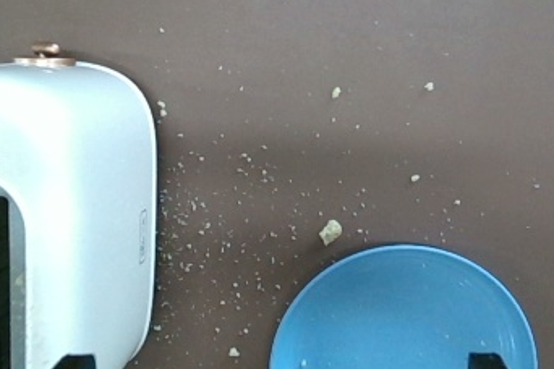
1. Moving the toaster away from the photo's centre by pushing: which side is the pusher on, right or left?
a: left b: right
b
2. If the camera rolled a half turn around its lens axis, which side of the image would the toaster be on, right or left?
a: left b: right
b
